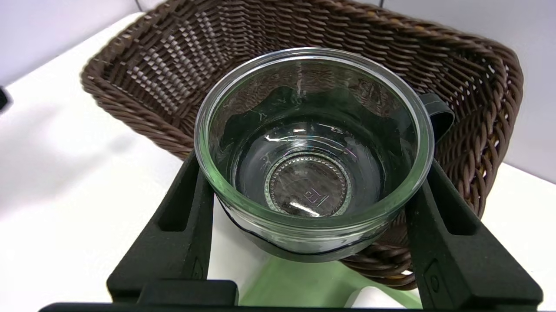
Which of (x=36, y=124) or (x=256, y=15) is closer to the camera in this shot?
(x=256, y=15)

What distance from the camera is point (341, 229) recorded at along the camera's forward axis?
84 mm

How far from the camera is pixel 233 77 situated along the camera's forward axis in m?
0.122

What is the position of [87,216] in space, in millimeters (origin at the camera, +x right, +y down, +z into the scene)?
(-184, 54, 266)

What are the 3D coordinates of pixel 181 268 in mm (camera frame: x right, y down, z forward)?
(-25, 28, 72)

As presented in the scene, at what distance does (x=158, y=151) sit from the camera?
0.310 metres

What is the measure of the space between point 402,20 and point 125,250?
31.1 cm

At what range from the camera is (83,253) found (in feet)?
0.802

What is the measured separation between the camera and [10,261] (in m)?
0.242

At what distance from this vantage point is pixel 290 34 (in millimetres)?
305

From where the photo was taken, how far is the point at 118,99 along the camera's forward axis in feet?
0.680

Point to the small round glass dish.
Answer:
(312,142)

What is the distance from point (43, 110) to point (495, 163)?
468 millimetres

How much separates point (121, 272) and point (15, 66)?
482mm

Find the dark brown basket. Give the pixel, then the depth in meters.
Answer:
(173,65), 0.289 meters

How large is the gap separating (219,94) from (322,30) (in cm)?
20.4

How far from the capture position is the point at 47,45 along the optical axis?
0.406 metres

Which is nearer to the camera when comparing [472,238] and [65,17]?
[472,238]

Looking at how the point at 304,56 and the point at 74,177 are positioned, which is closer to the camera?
the point at 304,56

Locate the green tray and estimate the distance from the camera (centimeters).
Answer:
[300,281], 22.1 centimeters
